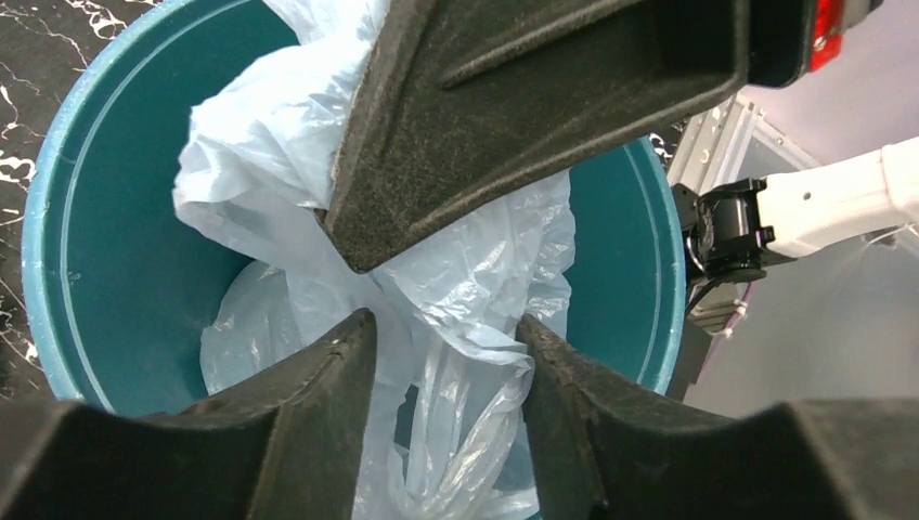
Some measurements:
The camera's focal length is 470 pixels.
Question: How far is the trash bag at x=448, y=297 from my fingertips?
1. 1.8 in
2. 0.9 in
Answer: 1. 1.8 in

